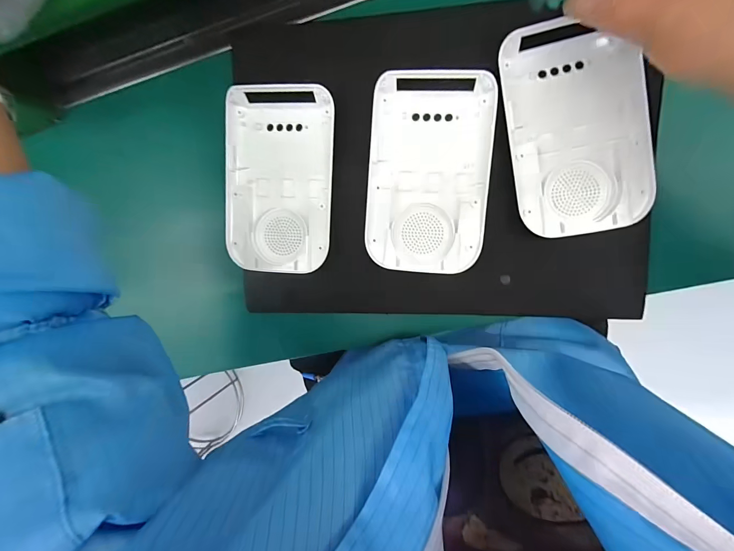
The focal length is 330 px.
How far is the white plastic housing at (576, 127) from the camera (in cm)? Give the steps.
Edges: (565, 16), (592, 233)
True size ≈ 16.7 cm
Size in pixels = sqrt((592 - 565)^2 + (233 - 16)^2) = 219 px
Depth = focal length * true size / size in pixels = 330 * 16.7 / 219 = 25.2 cm
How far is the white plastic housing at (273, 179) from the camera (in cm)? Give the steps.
Edges: (279, 84), (279, 272)
True size ≈ 16.6 cm
Size in pixels = 272 - 84 = 188 px
Depth = focal length * true size / size in pixels = 330 * 16.6 / 188 = 29.1 cm
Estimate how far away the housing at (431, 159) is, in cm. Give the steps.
Edges: (437, 69), (423, 273)
True size ≈ 17.1 cm
Size in pixels = sqrt((437 - 423)^2 + (273 - 69)^2) = 204 px
Depth = focal length * true size / size in pixels = 330 * 17.1 / 204 = 27.7 cm
